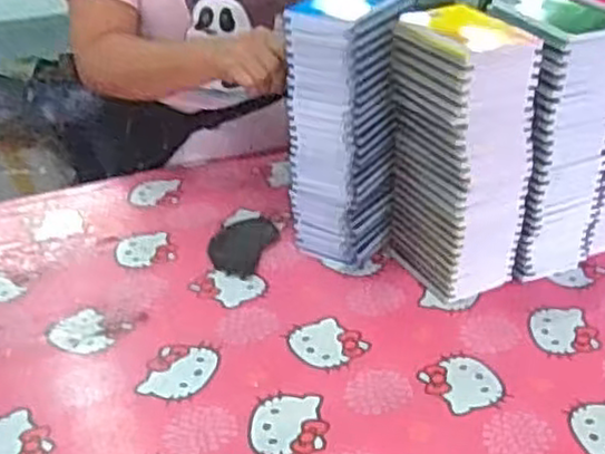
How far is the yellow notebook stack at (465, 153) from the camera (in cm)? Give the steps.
Edges: (469, 5), (446, 303)
True size ≈ 32.5 cm
Apparent size = √((469 - 446)² + (303 - 5)²) = 299 px
Focal length ≈ 770 px
Distance = focal length × true size / apparent size = 770 × 32.5 / 299 = 83.7 cm
